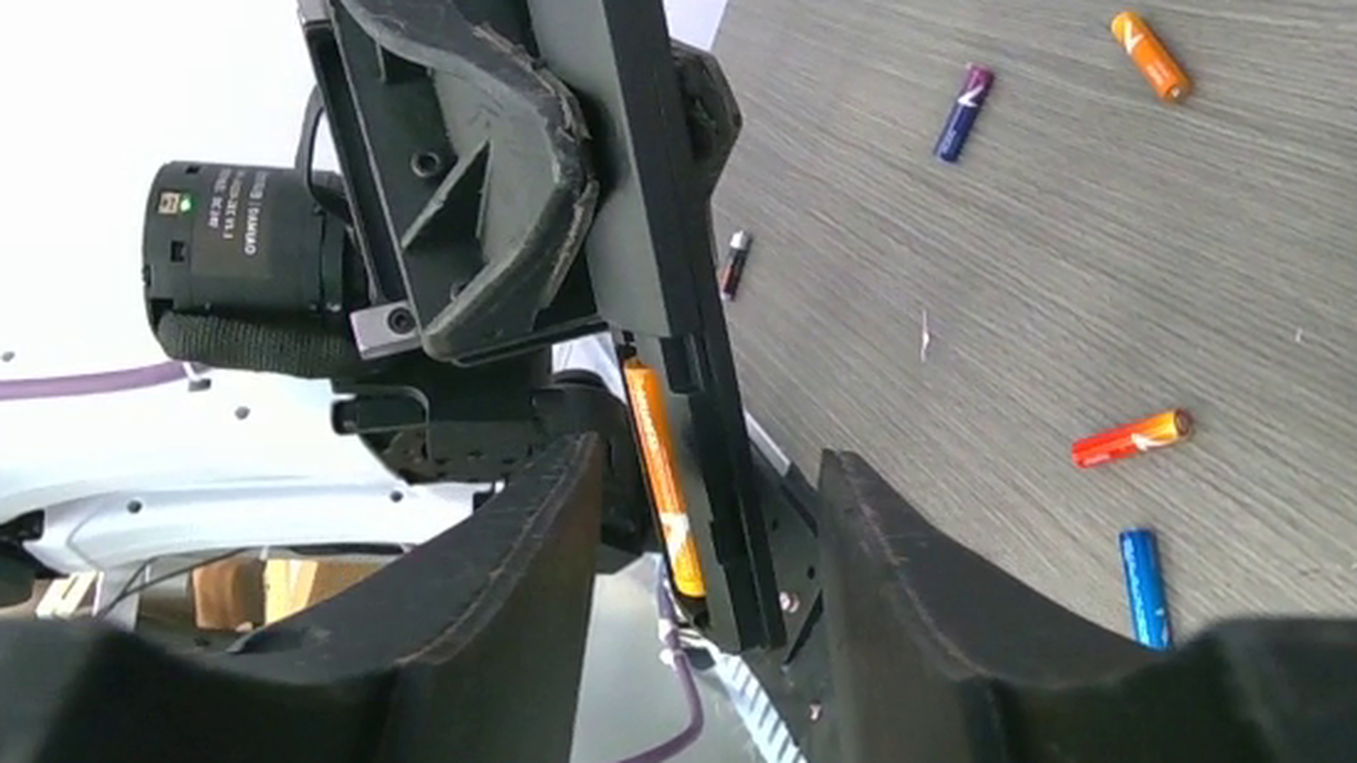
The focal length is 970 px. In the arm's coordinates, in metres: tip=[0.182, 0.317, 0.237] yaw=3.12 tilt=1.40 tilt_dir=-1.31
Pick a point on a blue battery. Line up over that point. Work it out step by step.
Blue battery: at (1142, 553)
Going straight down, the gripper lands at: (706, 460)
Error right in the image ≈ -0.078 m (as if seen from straight overhead; perspective puts the point's pixel right of the landing spot)
Error up in the image ≈ 0.013 m (as if seen from straight overhead; perspective puts the point's pixel below the landing spot)
Image right, in the arm's axes = (cos(yaw), sin(yaw)) = (cos(3.12), sin(3.12)) = (-1.000, 0.022)
Image up, in the arm's axes = (-sin(yaw), cos(yaw)) = (-0.022, -1.000)
Move = error right × image right + error up × image up = -0.078 × (-1.000, 0.022) + 0.013 × (-0.022, -1.000) = (0.078, -0.015) m
New position = tip + move = (0.182, 0.317) + (0.078, -0.015) = (0.260, 0.302) m
Length of the move = √(0.078² + (-0.015)²) = 0.079 m
Lined up to begin with (within 0.02 m)? 0.079 ≥ 0.02, so no
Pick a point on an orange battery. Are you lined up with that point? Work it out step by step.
Orange battery: at (1142, 45)
Going straight down, the gripper lands at: (706, 460)
Error right in the image ≈ -0.042 m (as if seen from straight overhead; perspective puts the point's pixel right of the landing spot)
Error up in the image ≈ 0.188 m
Image right, in the arm's axes = (cos(yaw), sin(yaw)) = (cos(3.12), sin(3.12)) = (-1.000, 0.022)
Image up, in the arm's axes = (-sin(yaw), cos(yaw)) = (-0.022, -1.000)
Move = error right × image right + error up × image up = -0.042 × (-1.000, 0.022) + 0.188 × (-0.022, -1.000) = (0.038, -0.189) m
New position = tip + move = (0.182, 0.317) + (0.038, -0.189) = (0.220, 0.128) m
Length of the move = √(0.038² + (-0.189)²) = 0.193 m
Lined up (within 0.02 m)? 0.193 ≥ 0.02, so no
